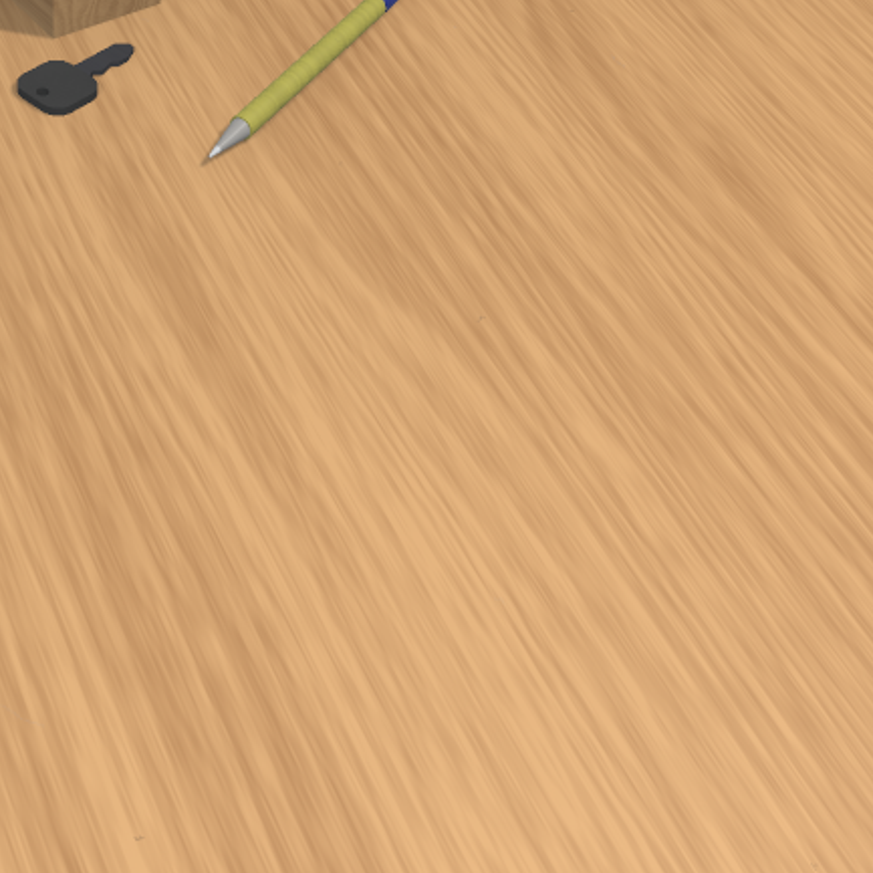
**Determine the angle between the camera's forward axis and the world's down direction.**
44°

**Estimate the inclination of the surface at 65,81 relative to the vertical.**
90°

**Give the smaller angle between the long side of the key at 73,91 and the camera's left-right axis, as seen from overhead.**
53°

